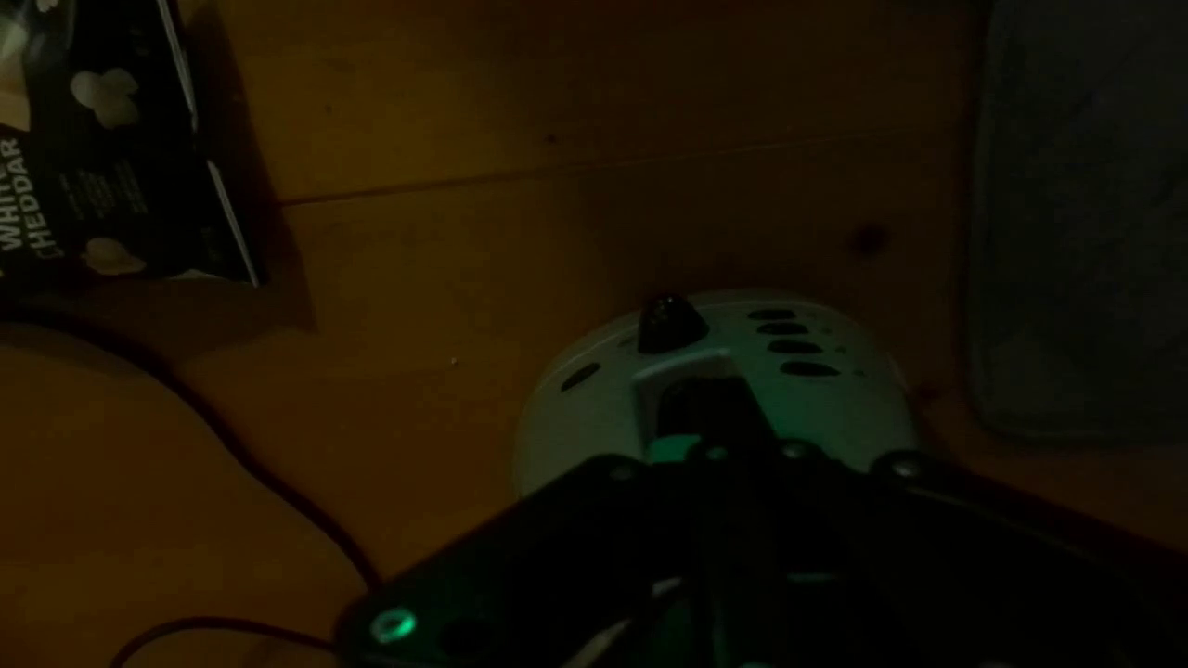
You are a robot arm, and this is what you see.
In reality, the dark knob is 22 mm wide.
